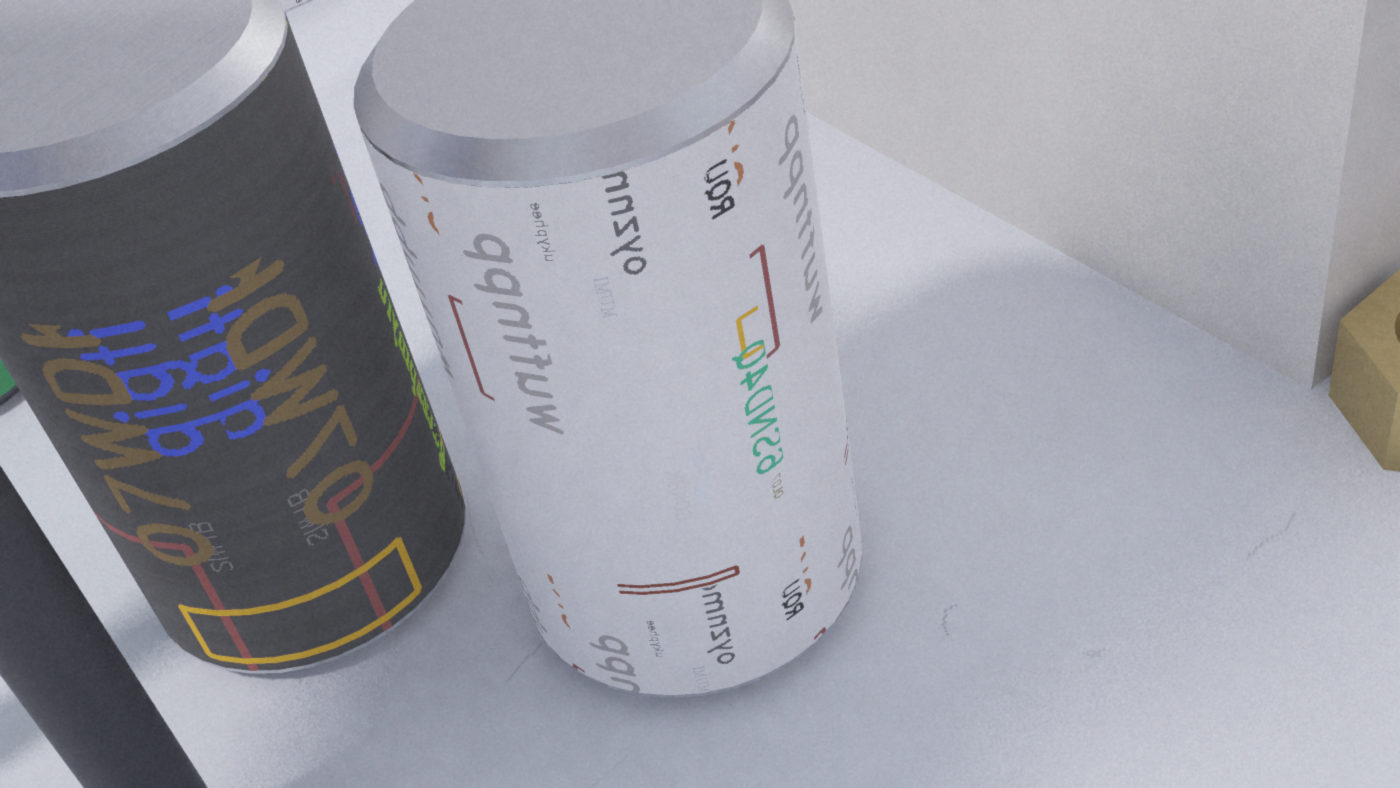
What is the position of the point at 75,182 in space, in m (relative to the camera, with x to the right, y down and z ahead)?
(-0.090, -0.031, 0.228)

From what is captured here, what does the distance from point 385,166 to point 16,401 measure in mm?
208

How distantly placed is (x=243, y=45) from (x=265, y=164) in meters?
0.018

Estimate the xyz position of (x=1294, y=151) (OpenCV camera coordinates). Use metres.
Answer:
(0.110, -0.045, 0.292)

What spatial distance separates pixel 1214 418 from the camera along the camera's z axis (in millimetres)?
320

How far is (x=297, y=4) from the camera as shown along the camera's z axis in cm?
51.9

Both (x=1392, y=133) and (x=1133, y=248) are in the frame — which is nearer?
(x=1392, y=133)

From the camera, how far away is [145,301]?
243mm

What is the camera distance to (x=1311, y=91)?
0.924 feet

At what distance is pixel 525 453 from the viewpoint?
9.80 inches

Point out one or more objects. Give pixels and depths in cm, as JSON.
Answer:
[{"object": "can", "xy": [630, 318], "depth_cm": 22.4}]

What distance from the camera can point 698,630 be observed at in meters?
0.271

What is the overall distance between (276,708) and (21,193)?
118mm

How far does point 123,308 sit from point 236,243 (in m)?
0.020

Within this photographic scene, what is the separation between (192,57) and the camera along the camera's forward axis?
0.789 feet

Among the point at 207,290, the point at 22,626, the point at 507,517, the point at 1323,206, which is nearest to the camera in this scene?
the point at 22,626

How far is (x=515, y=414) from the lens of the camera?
243 mm

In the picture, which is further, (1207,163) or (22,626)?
(1207,163)
